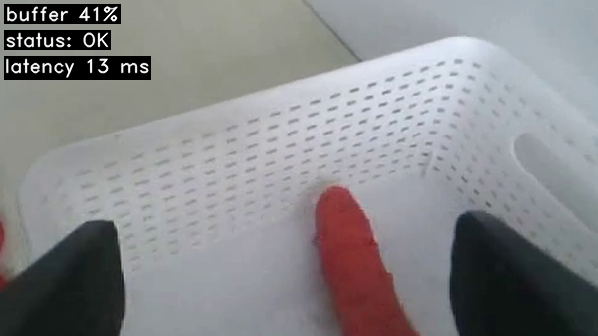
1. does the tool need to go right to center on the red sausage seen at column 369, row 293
Yes
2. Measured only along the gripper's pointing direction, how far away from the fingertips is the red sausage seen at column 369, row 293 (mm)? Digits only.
120
